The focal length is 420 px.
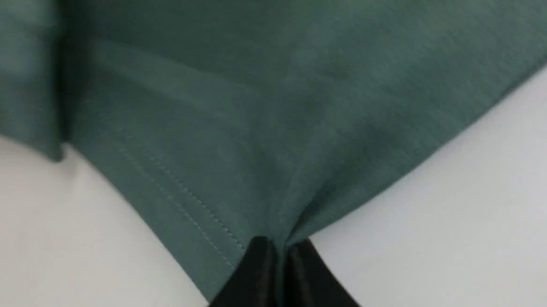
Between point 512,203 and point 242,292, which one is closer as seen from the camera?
point 242,292

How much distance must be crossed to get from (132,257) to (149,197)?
0.03 metres

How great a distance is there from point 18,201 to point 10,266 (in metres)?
0.05

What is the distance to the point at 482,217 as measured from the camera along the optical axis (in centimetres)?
11.6

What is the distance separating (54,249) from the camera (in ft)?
0.61

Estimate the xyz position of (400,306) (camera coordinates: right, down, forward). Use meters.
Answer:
(0.042, 0.051, 0.140)

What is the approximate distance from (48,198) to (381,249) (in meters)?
0.13

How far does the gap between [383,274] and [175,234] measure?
7.5 cm

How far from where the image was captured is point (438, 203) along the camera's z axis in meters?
0.12

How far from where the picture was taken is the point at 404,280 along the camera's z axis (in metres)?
0.14

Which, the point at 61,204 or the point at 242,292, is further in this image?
the point at 61,204

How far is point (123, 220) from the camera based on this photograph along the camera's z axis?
0.16 meters

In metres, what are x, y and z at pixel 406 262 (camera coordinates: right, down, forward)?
(0.042, 0.034, 0.131)

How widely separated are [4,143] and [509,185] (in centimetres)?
17.4

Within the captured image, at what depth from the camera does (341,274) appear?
5.55 inches

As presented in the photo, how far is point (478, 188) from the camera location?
113mm

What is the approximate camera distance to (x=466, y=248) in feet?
0.40

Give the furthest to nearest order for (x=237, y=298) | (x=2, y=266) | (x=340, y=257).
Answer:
(x=2, y=266) > (x=340, y=257) > (x=237, y=298)

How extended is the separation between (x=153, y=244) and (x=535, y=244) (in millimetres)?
128

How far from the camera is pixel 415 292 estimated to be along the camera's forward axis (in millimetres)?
136

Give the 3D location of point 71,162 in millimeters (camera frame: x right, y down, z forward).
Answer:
(-75, 3, 157)

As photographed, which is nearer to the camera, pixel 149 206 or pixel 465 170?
pixel 465 170

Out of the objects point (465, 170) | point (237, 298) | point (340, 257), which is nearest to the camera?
point (237, 298)
